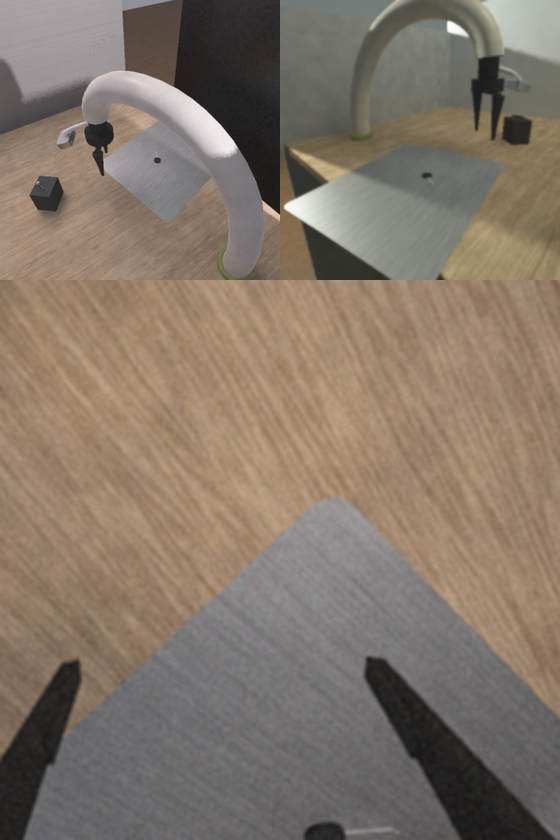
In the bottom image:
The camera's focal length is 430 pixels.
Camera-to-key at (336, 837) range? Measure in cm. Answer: ~29.3 centimeters.
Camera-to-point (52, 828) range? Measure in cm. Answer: ~25.1 centimeters.
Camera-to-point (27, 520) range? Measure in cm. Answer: ~17.3 centimeters.
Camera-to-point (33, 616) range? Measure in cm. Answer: ~19.3 centimeters.
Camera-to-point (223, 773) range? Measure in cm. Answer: ~25.8 centimeters.
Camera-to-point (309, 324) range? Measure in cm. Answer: ~16.8 centimeters.
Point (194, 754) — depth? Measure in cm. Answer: ~24.8 centimeters.
